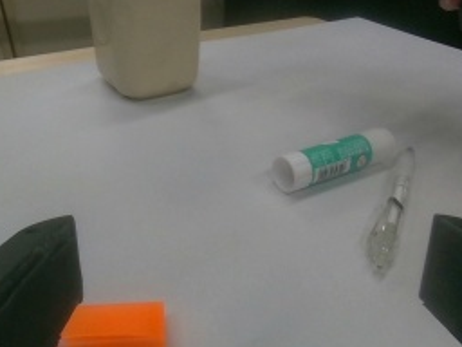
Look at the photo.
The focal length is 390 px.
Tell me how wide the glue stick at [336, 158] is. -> Something like 25 millimetres.
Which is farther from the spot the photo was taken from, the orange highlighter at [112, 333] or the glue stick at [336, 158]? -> The glue stick sits farther back.
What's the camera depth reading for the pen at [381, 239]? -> I'd say 229 millimetres.
